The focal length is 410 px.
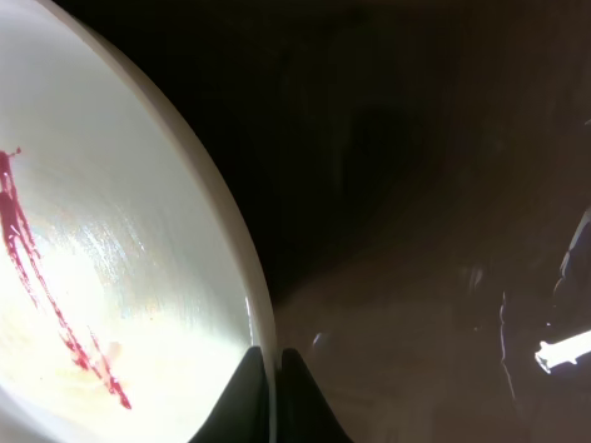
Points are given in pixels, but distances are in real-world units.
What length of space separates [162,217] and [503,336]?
0.089 meters

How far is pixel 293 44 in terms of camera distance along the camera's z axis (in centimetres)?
8.4

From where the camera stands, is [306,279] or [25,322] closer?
[306,279]

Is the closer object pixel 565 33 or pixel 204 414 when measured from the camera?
pixel 565 33

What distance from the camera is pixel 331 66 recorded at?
0.273 feet

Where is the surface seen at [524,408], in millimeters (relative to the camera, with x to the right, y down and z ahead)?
(54, 45, 100)

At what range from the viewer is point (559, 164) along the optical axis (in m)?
0.077

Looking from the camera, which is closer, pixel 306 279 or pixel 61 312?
pixel 306 279

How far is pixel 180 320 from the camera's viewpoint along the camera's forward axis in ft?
0.389

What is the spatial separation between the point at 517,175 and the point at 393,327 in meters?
0.046

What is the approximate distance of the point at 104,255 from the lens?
0.397 ft

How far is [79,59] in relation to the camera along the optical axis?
3.93 inches

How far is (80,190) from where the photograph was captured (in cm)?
11.5

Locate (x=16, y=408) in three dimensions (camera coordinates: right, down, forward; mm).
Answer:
(-120, 81, 167)

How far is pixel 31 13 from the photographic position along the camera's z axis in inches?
3.83

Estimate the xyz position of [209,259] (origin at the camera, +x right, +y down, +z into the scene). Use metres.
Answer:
(-0.023, 0.010, 0.108)

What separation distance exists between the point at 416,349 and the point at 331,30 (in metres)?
0.077

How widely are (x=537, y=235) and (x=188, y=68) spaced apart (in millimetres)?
83

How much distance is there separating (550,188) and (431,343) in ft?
0.147

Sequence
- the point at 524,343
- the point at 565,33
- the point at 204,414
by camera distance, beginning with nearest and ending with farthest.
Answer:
the point at 565,33 < the point at 524,343 < the point at 204,414

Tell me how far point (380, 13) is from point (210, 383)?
0.355 feet

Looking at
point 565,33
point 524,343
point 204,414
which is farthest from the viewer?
point 204,414

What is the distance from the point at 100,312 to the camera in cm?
13.0
